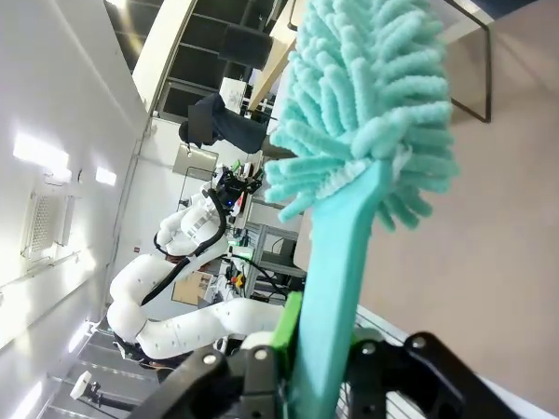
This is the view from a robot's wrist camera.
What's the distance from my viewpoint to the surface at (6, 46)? Approximately 4.2 ft
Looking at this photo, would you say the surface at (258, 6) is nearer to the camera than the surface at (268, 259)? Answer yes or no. No
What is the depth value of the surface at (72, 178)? Approximately 9.5 ft
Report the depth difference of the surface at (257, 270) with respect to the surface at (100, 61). Approximately -1.3 ft
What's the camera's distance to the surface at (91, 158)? Approximately 11.1 ft
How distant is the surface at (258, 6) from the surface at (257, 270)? Approximately 17.8 ft
